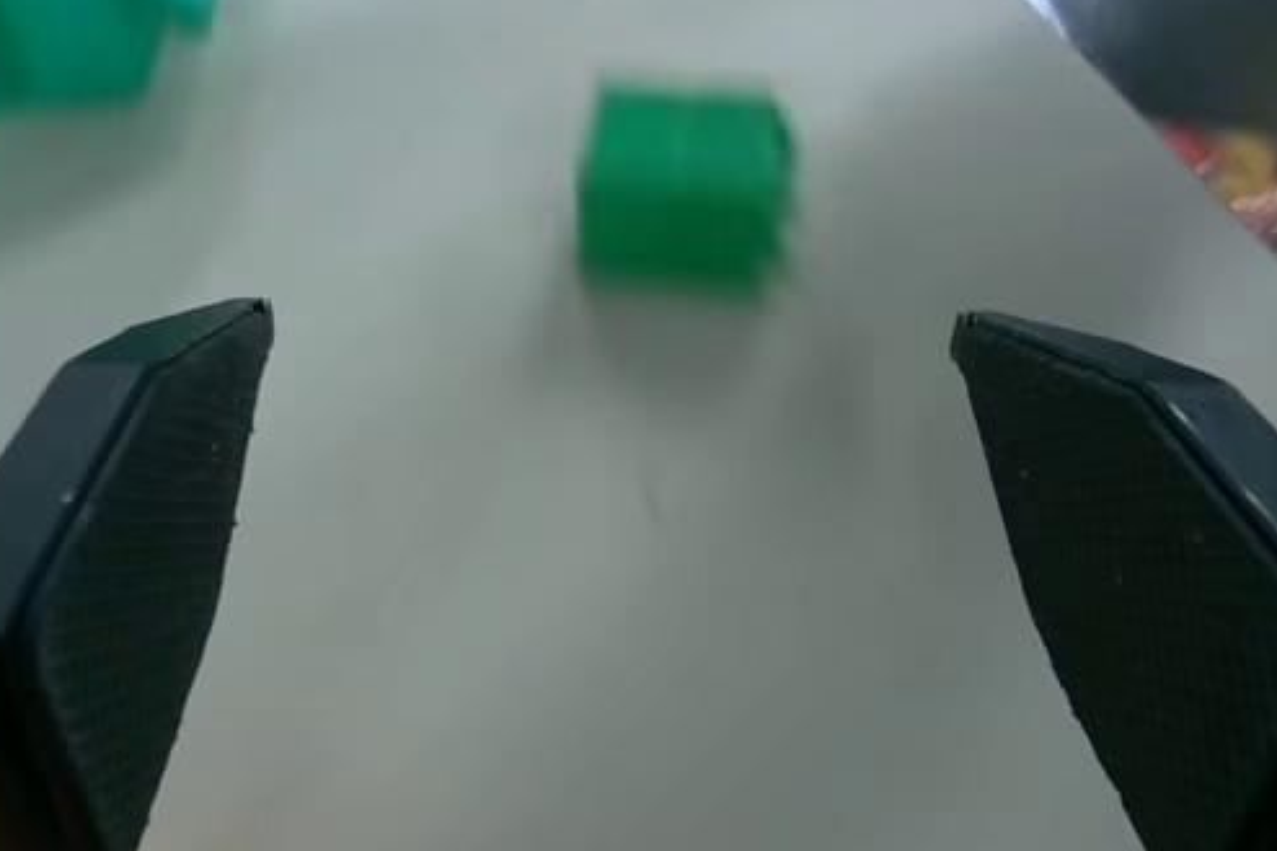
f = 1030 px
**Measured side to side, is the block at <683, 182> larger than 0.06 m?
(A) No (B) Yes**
(A) No

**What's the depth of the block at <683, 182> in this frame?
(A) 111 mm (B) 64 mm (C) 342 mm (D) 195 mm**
(D) 195 mm

